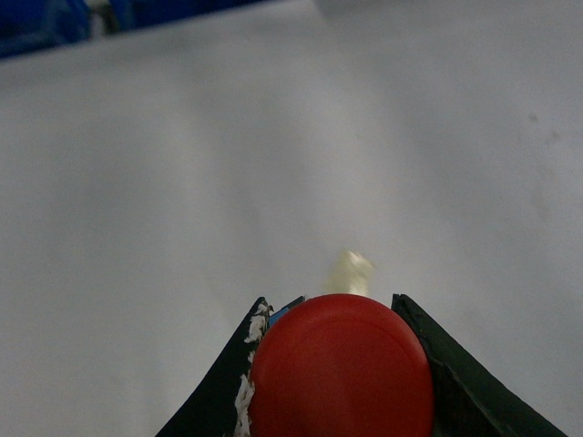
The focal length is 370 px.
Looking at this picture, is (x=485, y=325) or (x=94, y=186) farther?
(x=94, y=186)

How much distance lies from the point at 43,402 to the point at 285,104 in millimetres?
218

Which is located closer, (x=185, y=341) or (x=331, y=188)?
(x=185, y=341)

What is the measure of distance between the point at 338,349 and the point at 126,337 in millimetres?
155

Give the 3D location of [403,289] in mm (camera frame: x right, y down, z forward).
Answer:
(54, 31, 194)

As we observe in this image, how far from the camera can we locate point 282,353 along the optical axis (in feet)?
0.23

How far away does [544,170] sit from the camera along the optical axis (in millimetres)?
221

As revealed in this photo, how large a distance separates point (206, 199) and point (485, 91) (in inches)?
7.97

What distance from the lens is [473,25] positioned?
286 millimetres

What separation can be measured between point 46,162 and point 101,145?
0.116 feet

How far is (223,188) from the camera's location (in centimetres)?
22.5

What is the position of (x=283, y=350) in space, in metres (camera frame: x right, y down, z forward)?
(-0.003, 0.023, 0.070)

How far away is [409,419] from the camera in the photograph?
0.07 m

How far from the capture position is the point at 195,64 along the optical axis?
27.5 cm

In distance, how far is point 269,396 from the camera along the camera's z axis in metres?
0.07

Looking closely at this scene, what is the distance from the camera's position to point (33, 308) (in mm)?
197

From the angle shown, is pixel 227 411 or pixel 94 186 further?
pixel 94 186

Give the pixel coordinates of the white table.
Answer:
(183, 182)
